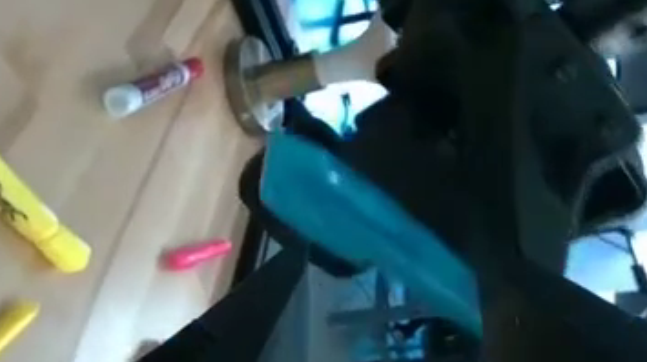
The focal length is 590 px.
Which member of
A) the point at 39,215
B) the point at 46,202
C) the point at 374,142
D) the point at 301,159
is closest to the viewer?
the point at 301,159

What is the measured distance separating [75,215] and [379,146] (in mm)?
225

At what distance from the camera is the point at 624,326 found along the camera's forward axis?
0.07 m

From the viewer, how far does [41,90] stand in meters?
0.33

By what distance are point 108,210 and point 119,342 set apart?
0.08 m

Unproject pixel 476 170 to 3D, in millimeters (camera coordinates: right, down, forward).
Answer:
(38, -3, 145)

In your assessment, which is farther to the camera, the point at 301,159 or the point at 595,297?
the point at 301,159

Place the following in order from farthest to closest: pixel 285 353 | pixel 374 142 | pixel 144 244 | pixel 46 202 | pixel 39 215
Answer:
pixel 144 244
pixel 46 202
pixel 39 215
pixel 374 142
pixel 285 353

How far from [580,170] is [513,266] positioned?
82mm

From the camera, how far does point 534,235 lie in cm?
14.0

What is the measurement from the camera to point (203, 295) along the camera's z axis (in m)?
0.46

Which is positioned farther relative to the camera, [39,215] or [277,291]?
[39,215]

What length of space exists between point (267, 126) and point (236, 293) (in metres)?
0.52

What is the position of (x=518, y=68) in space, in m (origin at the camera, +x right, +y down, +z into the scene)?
(0.050, -0.029, 0.148)

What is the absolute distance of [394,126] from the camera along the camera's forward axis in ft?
0.58

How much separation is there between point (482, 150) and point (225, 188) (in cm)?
39.8

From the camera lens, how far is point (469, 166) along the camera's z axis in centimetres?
14.7

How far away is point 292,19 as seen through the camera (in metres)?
0.73

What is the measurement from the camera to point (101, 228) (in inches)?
14.00

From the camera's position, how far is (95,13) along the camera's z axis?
38.1 cm

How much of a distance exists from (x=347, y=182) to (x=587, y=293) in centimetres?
6.6

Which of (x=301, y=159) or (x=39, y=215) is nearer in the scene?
(x=301, y=159)

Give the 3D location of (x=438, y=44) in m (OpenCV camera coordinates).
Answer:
(0.037, -0.043, 0.187)
